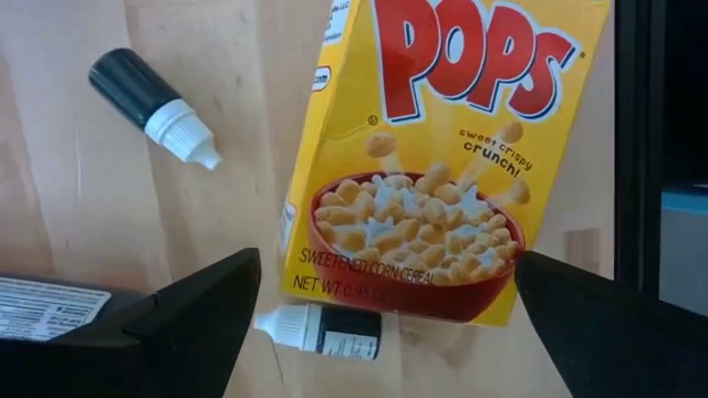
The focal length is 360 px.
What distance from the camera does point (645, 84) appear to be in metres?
0.15

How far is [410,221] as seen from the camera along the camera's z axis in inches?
4.17

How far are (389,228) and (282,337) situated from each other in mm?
68

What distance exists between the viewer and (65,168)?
13.3cm

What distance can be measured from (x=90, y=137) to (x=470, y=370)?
0.614 ft

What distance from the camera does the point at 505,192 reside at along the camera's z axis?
109mm

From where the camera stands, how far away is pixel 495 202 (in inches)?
4.28

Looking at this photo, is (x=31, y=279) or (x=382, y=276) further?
(x=31, y=279)

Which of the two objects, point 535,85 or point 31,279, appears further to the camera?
point 31,279

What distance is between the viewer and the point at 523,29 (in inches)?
4.03

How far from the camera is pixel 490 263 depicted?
112 mm

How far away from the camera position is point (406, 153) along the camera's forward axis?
10.3cm

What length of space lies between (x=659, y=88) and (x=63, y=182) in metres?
0.24

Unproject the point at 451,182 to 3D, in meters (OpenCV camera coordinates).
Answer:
(0.028, -0.006, 0.106)

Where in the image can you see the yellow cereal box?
(437, 155)

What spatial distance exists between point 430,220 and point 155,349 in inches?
2.97

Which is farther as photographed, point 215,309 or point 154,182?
point 154,182

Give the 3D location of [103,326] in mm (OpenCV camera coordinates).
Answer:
(-44, 21, 61)
